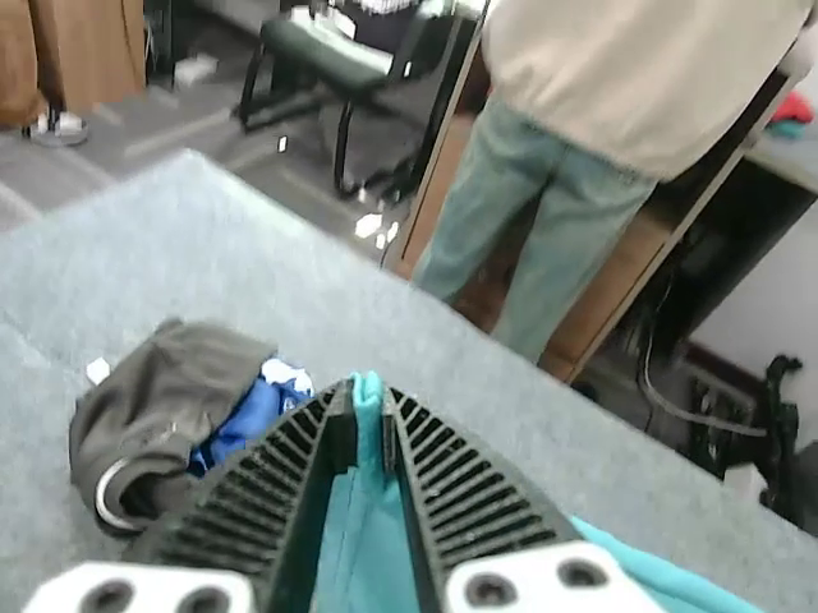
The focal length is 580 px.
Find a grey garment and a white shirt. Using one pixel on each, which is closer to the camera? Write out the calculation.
Grey garment: at (174, 390), depth ≈ 42.0 cm
White shirt: at (640, 82), depth ≈ 85.4 cm
Comparison: 42.0 < 85.4
Closer: grey garment
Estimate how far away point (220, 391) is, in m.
0.42
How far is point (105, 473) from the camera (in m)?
0.37
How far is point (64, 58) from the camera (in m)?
1.88
